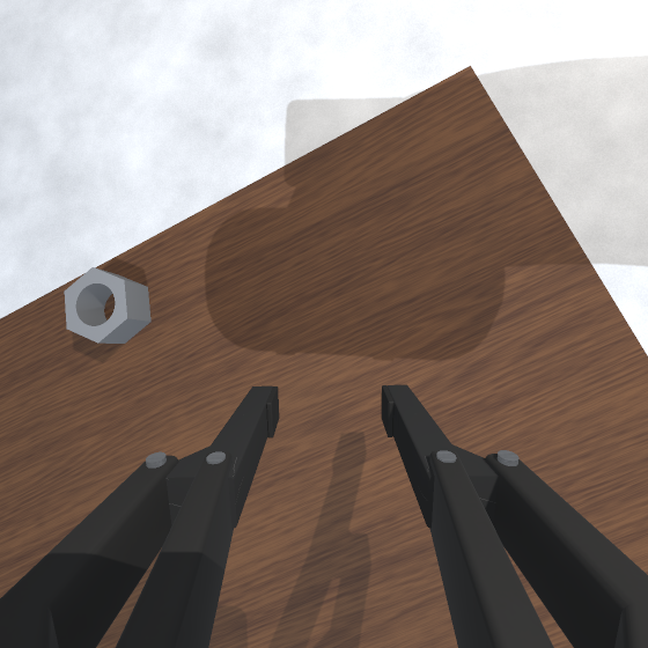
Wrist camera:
Input: Camera-to-point at 93,457 range?
Options: 20.0 cm | 31.3 cm
Output: 20.0 cm
Input: What's the distance to the nut at 94,301 from the camera position?
Options: 19.9 cm | 71.0 cm | 37.6 cm
Output: 19.9 cm
Input: In this photo, does the point at 369,164 lie less than 10 cm from the point the shot was taken from?
Options: No | Yes
Output: No
